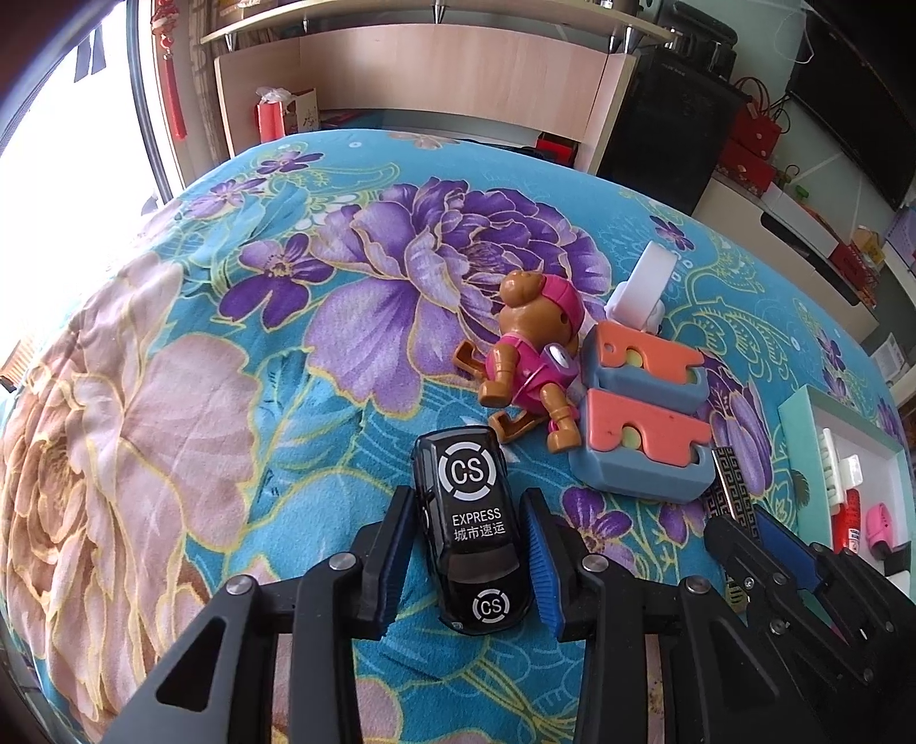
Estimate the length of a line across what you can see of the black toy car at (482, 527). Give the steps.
Actual span ≈ 2.9 cm
Endpoints: (425, 540), (517, 520)
Span in the image = √((517 - 425)² + (540 - 520)²) = 94 px
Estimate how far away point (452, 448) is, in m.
0.113
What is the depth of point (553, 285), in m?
0.142
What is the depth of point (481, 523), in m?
0.100
